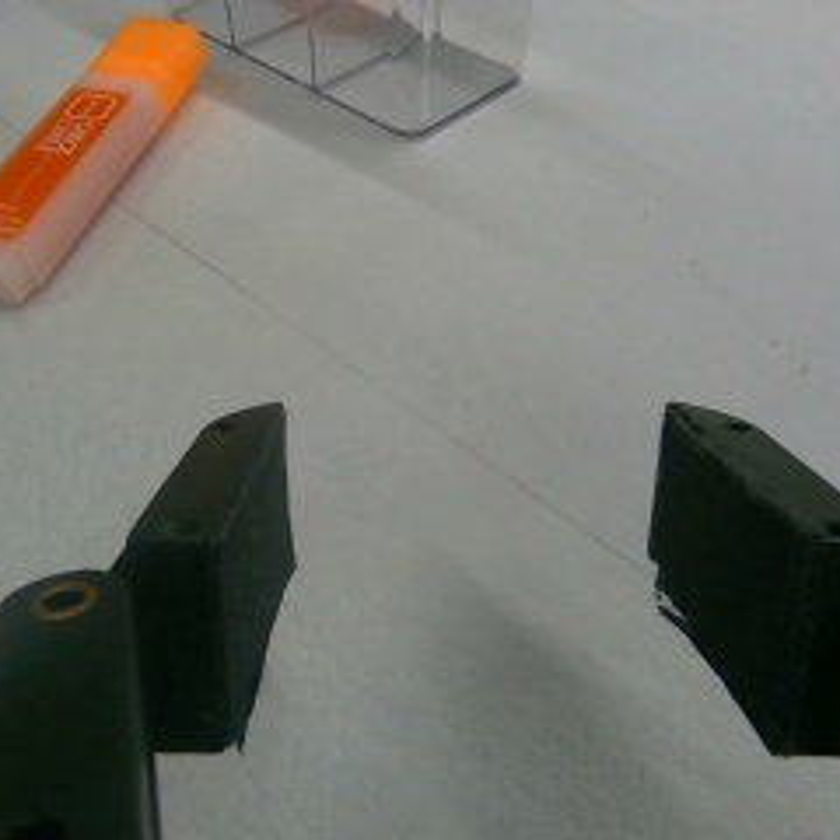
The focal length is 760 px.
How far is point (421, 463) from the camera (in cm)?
15.8
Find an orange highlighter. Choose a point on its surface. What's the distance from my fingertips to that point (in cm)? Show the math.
Where the fingertips would meet: pixel (464, 463), depth ≈ 11.2 cm
Orange highlighter: pixel (1, 246), depth ≈ 17.7 cm
Ahead = object depth - fingertip depth = 17.7 - 11.2 = 6.5 cm
Right of the fingertips ≈ -10.3 cm
Down from the fingertips ≈ -4.7 cm
Total distance = √(ahead² + right² + down²) = √(6.5² + (-10.3)² + (-4.7)²) = 13.1 cm
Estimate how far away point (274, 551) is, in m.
0.092
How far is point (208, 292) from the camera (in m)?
0.190
